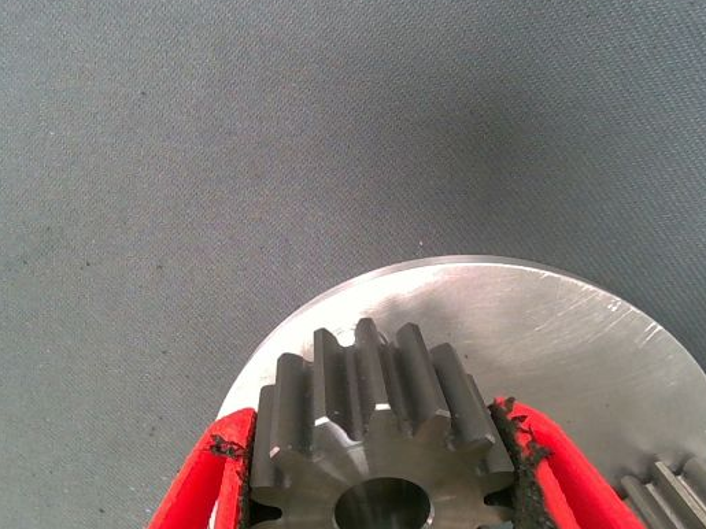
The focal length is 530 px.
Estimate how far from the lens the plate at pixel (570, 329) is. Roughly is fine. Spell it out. thirteen centimetres
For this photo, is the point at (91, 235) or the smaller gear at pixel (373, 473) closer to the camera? the smaller gear at pixel (373, 473)
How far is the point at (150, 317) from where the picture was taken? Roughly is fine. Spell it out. fourteen centimetres
